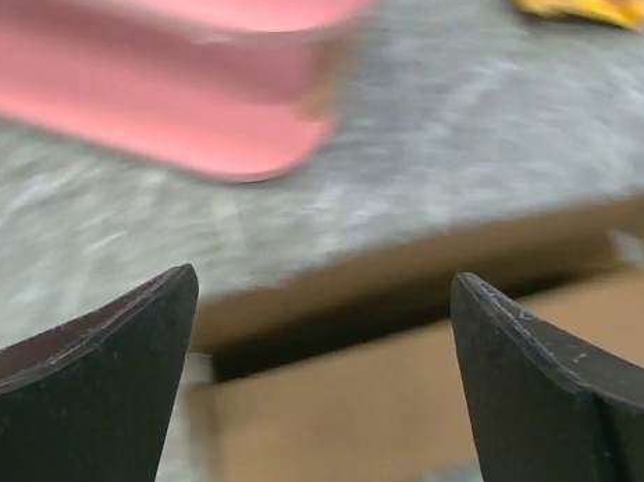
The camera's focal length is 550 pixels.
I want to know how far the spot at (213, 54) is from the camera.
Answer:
500mm
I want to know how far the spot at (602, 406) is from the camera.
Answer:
63mm
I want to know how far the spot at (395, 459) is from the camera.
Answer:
242mm
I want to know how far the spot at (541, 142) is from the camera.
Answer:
581mm
